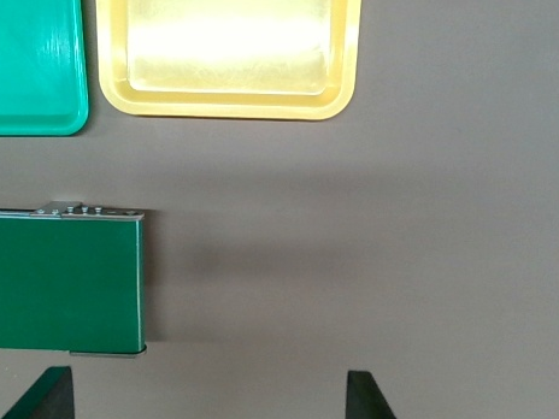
From the viewpoint of this photo, point column 151, row 193 is 0.526m away.
Going straight from point column 504, row 330 to point column 151, row 193 covers 0.460m.
The distance separating point column 525, row 198 and point column 28, row 211 is roughly 0.576m.
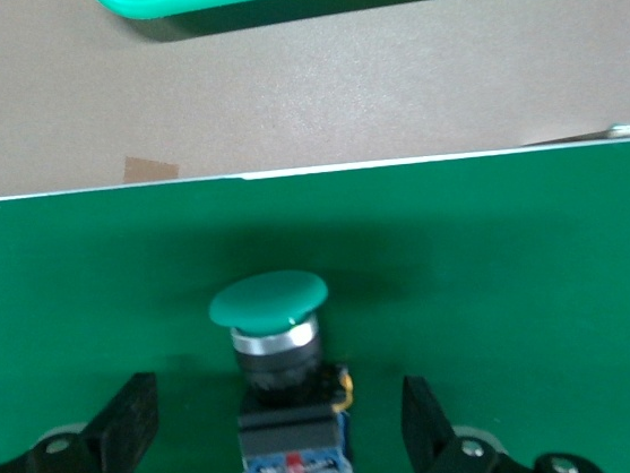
From the viewpoint of this photo, point column 249, row 76 is 0.217m away.
Going straight from point column 46, row 114 to point column 278, row 397 covers 0.195m.
The distance separating point column 203, row 234 and point column 201, row 104 is roughly 0.093m.
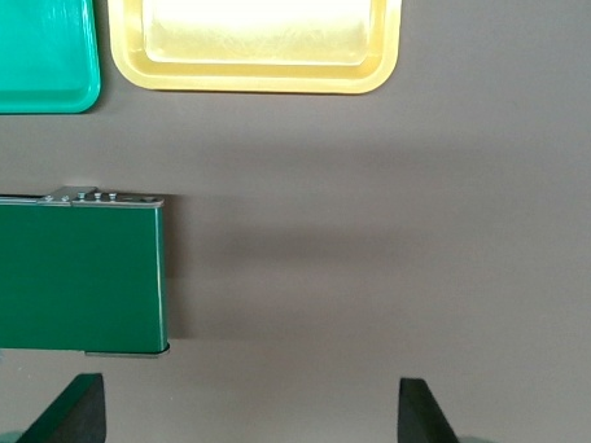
From the viewpoint of this photo, point column 454, row 273 is 0.547m away.
Going straight from point column 561, row 115 to point column 332, row 206 covers 0.247m.
The distance separating point column 175, row 338 and point column 145, row 52 is roughly 0.311m.
